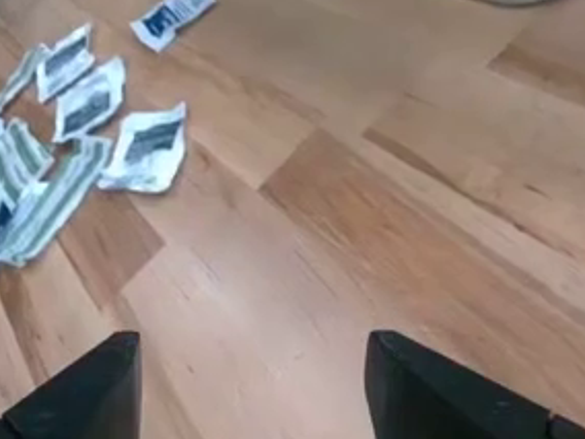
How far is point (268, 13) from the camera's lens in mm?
357

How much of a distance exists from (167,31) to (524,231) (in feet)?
0.843

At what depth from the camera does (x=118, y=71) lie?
402mm

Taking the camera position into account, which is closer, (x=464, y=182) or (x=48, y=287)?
(x=464, y=182)

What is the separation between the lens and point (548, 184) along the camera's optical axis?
22.4cm

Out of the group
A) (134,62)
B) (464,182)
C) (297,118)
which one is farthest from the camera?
(134,62)

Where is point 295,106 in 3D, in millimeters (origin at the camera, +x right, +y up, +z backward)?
(0, 51, -306)

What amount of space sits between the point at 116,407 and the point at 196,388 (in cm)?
16.7

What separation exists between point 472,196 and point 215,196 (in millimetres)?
113

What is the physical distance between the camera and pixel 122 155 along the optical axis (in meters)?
0.349

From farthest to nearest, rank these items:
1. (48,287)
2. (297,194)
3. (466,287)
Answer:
(48,287), (297,194), (466,287)

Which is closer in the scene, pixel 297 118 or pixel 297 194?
pixel 297 194

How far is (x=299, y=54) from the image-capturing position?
32.4cm

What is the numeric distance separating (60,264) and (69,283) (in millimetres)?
16

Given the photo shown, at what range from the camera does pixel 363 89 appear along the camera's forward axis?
0.950 ft

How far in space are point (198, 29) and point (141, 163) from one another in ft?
0.319

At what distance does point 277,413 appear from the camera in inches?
8.75

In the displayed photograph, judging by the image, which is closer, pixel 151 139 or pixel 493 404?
pixel 493 404

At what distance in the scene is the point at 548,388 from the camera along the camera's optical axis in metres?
0.189

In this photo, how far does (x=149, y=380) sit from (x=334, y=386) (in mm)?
80

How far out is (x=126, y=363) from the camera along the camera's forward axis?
88 millimetres

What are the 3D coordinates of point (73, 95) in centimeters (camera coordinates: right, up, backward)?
(-14.0, 7.9, -41.1)

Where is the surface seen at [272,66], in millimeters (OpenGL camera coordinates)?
(-11, 74, -329)
